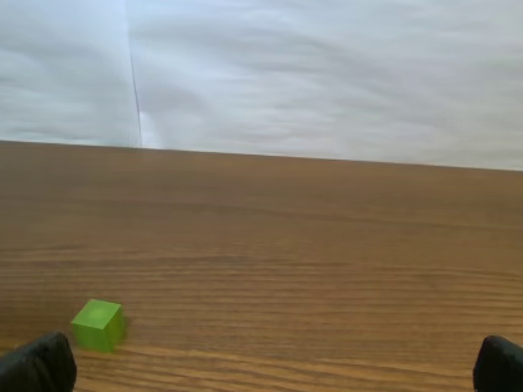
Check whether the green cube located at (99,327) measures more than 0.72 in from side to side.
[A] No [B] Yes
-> B
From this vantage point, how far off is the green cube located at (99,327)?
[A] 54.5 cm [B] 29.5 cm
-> B
